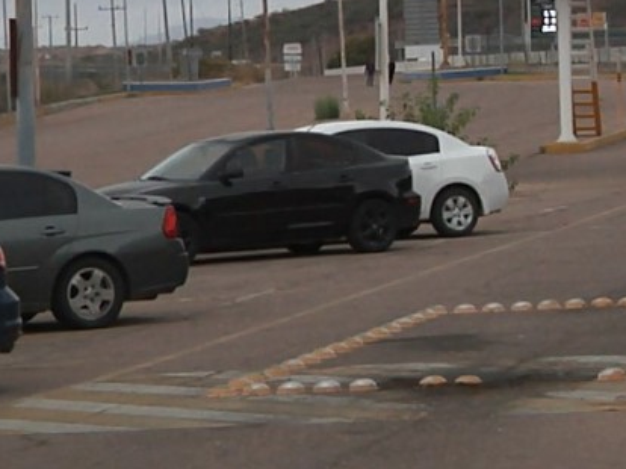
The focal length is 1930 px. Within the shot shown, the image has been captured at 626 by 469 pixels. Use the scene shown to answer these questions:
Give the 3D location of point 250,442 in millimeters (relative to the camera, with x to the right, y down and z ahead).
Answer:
(-371, 1233, 11523)

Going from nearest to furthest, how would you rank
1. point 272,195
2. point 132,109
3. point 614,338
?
point 614,338, point 272,195, point 132,109

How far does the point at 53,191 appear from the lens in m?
18.4

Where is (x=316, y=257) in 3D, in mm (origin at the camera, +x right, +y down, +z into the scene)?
(51, 311, 25714)

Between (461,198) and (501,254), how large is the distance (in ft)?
13.1

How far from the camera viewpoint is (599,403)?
12382 millimetres

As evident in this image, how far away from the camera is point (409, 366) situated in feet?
48.0

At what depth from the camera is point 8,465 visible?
1112 cm

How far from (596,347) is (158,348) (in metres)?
3.83

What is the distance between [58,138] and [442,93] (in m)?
15.7

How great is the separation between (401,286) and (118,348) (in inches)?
193

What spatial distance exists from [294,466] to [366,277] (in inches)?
461

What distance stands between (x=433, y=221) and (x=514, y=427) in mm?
16425

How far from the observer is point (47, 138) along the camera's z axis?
6057cm

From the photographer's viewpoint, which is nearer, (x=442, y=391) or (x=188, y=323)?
(x=442, y=391)

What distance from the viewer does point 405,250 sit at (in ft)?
85.8

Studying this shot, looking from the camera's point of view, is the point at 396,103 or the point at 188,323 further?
the point at 396,103

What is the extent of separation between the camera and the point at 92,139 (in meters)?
58.6

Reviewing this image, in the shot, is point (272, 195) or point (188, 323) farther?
point (272, 195)

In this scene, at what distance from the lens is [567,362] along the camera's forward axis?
1455 centimetres

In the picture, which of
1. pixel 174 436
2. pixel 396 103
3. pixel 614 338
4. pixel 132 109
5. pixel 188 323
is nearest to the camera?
pixel 174 436

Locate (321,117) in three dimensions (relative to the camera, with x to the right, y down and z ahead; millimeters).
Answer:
(248, -3494, 57636)

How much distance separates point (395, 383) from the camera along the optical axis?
543 inches
